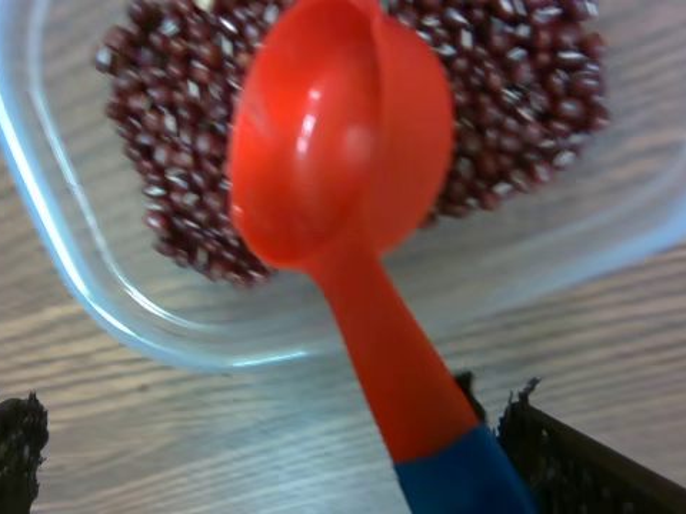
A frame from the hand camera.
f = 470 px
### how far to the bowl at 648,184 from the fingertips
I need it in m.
0.155

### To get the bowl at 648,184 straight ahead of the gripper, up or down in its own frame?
up

